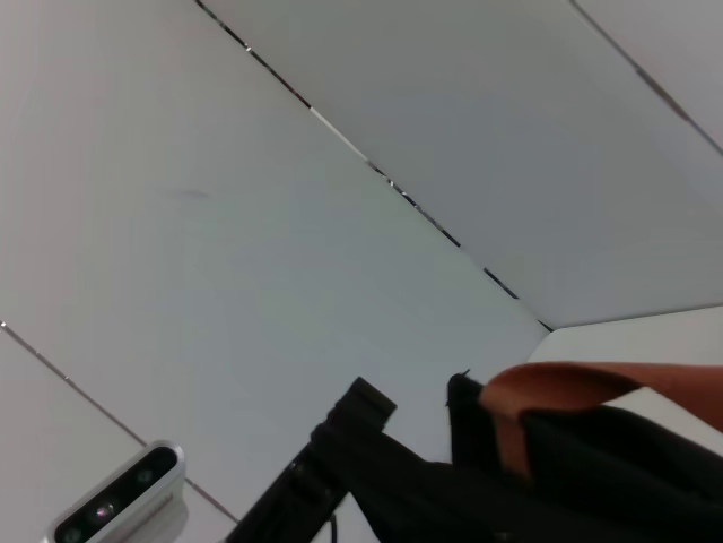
How much distance separates the camera from the point at (606,303)? Round it.
=> Approximately 28 inches
How much distance separates the camera from the point at (141,315)? Round it.
=> Approximately 29 inches
How much distance separates the camera from the point at (436,368)? Round it.
=> Approximately 32 inches
How much distance separates the camera from the point at (240,416)? Round it.
=> Approximately 30 inches
How much distance separates the camera from the point at (27,215)? Round it.
=> Approximately 28 inches
How much distance separates the camera from the point at (162,120)? Round it.
=> Approximately 30 inches
